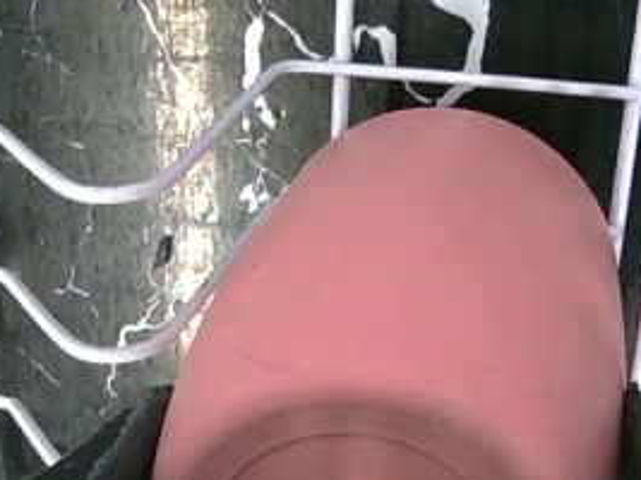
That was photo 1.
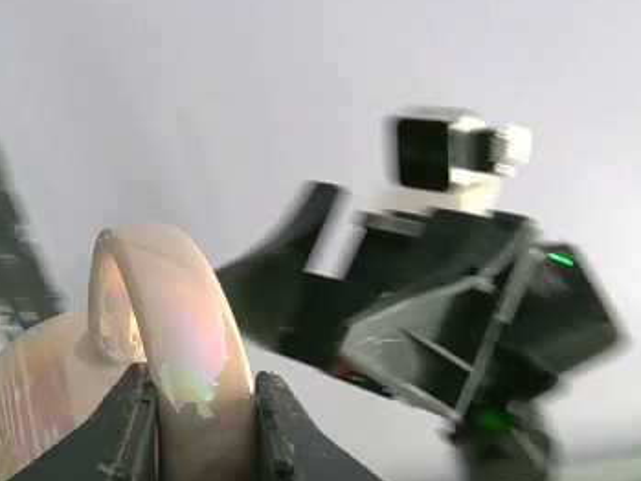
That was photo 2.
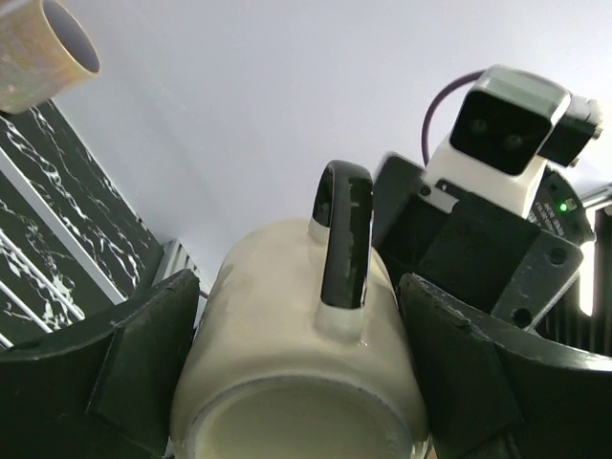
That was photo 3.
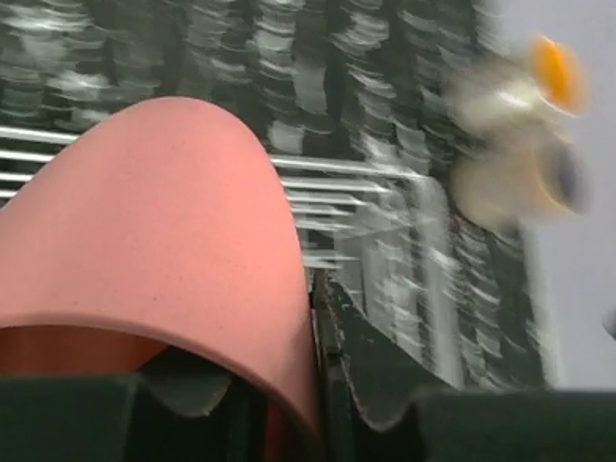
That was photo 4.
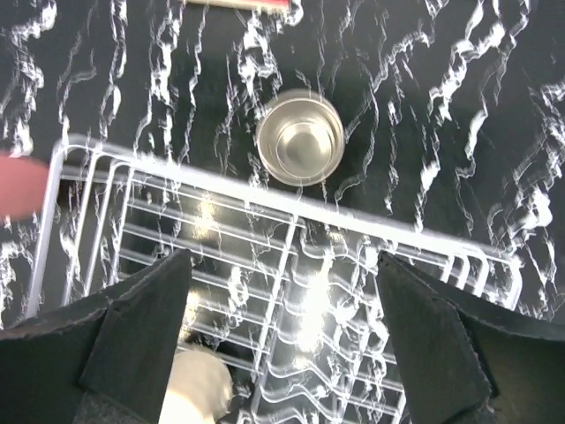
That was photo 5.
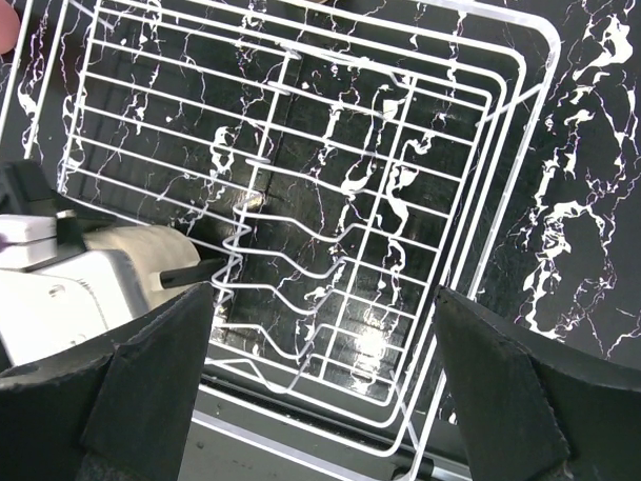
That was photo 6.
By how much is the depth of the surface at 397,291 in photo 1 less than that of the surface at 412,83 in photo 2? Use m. 0.63 meters
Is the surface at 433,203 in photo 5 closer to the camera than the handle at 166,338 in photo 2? No
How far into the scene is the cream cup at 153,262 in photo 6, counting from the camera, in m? 0.30 meters
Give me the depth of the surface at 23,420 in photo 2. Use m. 0.15 meters
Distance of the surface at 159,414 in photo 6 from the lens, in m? 0.10 meters
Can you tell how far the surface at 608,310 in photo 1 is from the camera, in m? 0.14 meters
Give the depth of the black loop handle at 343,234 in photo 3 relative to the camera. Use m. 0.10 meters
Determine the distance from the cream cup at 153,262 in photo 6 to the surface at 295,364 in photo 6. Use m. 0.16 meters
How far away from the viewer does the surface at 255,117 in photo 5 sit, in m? 0.39 meters
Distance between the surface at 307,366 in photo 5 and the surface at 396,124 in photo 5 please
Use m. 0.30 meters
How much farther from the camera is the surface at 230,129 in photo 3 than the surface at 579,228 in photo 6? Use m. 0.33 meters
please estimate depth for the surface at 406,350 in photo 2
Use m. 0.31 meters
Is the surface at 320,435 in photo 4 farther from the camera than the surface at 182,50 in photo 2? No
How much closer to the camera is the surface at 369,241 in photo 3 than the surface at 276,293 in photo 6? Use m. 0.28 meters
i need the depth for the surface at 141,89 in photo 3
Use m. 0.61 meters
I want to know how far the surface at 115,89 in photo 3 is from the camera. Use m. 0.61 meters
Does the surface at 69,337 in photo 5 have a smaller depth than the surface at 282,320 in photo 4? Yes
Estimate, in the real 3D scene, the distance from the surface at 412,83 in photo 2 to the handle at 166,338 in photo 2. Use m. 0.65 meters
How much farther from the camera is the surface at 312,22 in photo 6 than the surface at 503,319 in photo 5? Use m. 0.30 meters
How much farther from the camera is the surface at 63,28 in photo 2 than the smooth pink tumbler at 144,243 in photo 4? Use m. 0.62 meters
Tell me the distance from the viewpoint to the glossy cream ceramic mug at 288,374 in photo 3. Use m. 0.09 meters
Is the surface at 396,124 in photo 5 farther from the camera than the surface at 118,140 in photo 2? No
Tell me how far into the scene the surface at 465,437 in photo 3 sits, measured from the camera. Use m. 0.09 meters
